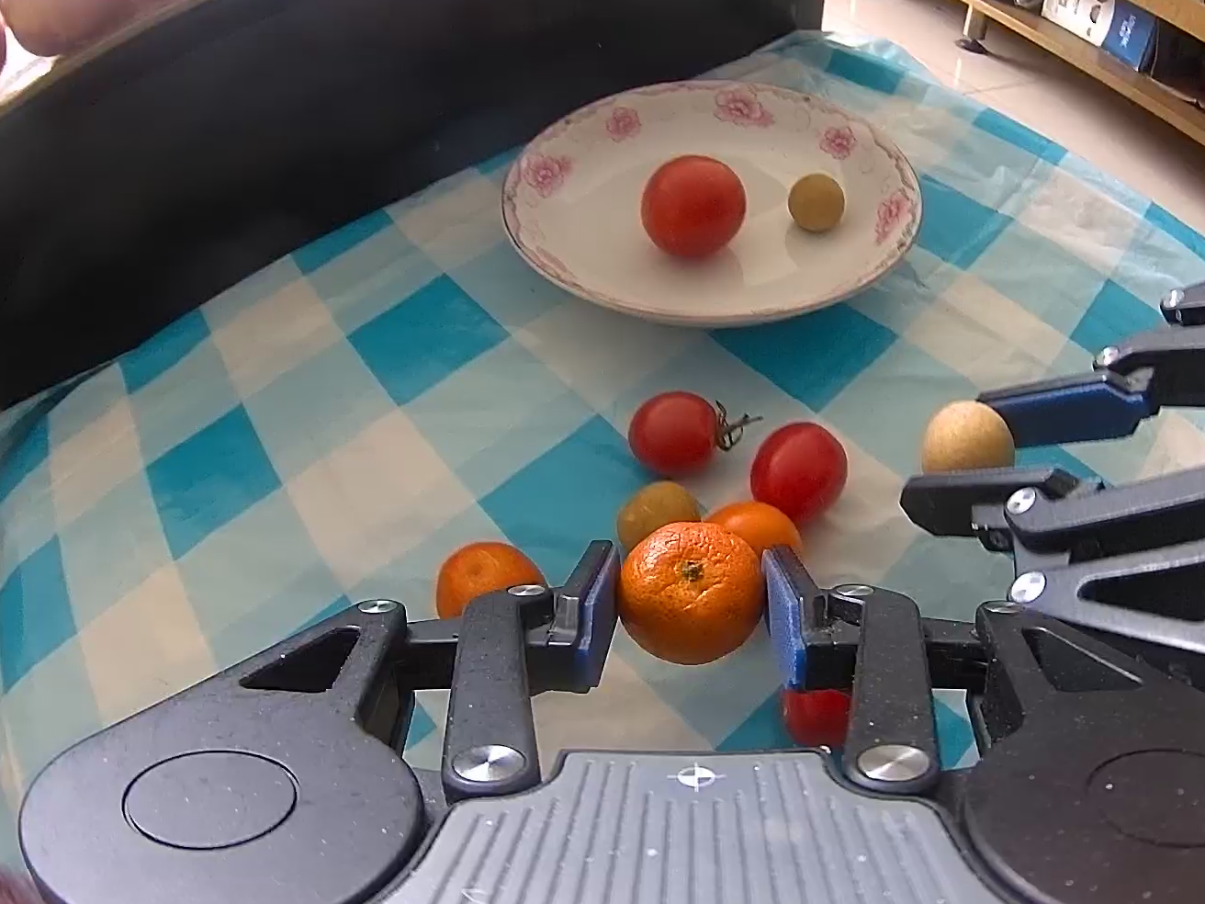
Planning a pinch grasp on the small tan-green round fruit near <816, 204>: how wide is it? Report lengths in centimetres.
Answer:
roughly 2.5 centimetres
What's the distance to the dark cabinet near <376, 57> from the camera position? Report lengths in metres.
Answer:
roughly 0.274 metres
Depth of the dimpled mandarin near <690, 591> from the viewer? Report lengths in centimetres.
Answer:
roughly 13.0 centimetres
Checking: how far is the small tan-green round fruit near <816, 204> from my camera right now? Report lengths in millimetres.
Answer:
roughly 276 millimetres
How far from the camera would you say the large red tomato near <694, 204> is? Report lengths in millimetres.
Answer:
roughly 257 millimetres
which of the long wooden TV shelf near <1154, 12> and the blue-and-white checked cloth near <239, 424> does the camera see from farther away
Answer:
the long wooden TV shelf
